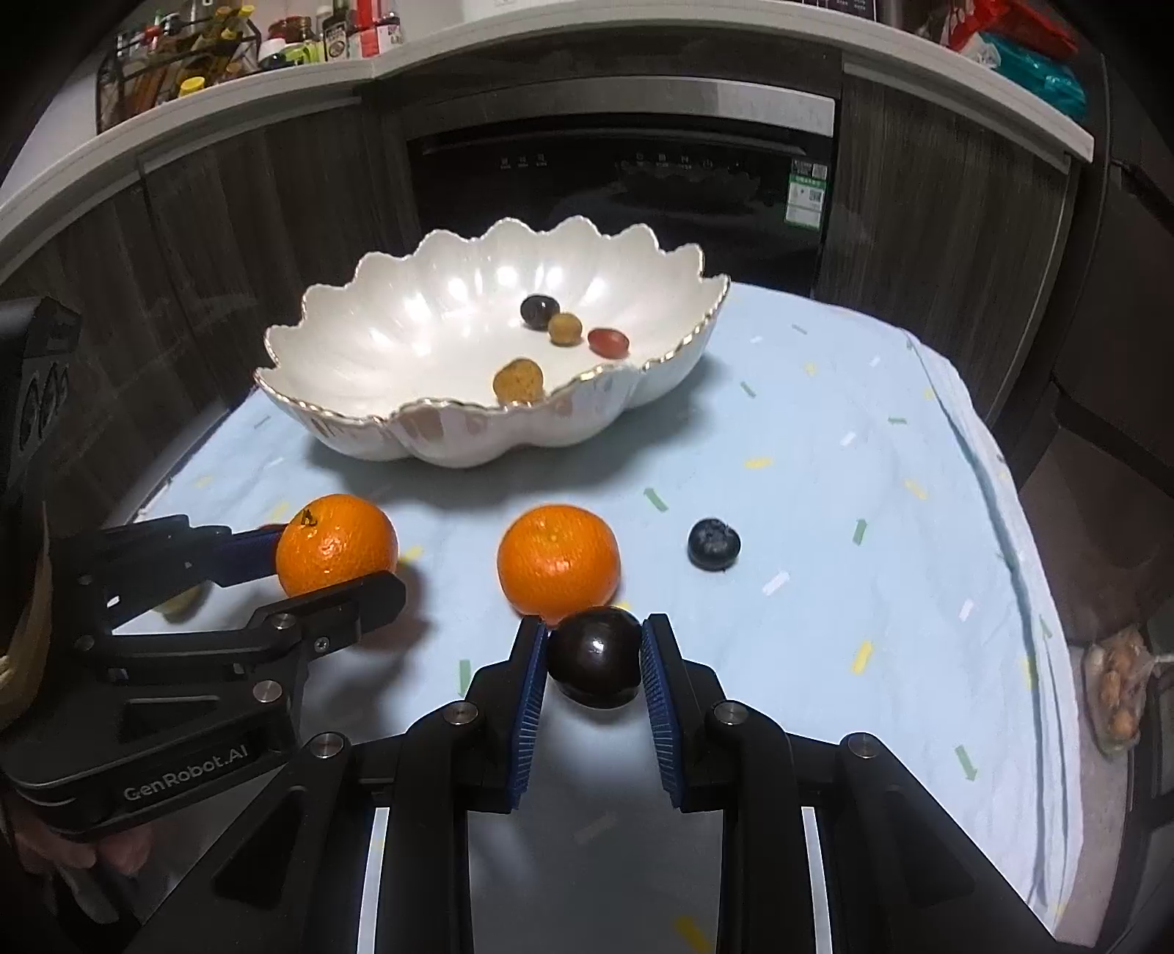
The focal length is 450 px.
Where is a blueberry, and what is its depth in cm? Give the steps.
Location: (714, 543)
Opposite edges: (688, 533), (737, 558)
Apparent size = sqrt((737 - 688)^2 + (558 - 533)^2) = 55 px
Actual size: about 2.2 cm
Distance = focal length * actual size / apparent size = 450 * 2.2 / 55 = 18.0 cm
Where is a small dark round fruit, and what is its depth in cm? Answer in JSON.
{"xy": [596, 657], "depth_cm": 11.1}
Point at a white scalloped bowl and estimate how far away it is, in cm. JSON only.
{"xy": [412, 330], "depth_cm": 31.2}
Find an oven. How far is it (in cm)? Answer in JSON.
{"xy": [624, 175], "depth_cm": 44.6}
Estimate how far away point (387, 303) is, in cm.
30.3
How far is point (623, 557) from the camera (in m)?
0.184
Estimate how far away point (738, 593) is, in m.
0.168
